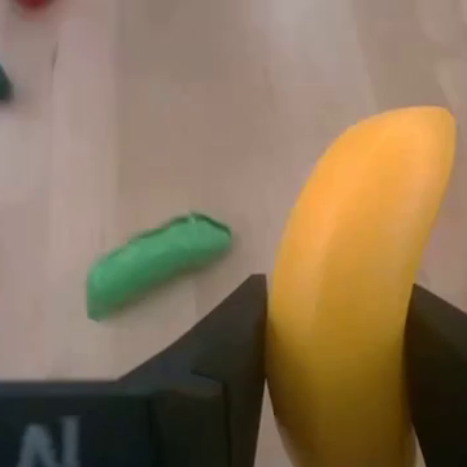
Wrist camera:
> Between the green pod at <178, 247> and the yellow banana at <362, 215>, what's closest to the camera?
The yellow banana is closer.
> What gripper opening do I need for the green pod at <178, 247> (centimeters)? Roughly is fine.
Best guess: 3 centimeters.
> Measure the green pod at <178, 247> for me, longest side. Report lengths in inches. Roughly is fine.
My estimate is 3 inches.
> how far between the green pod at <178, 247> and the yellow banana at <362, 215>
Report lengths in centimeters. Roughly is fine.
I get 18 centimeters.
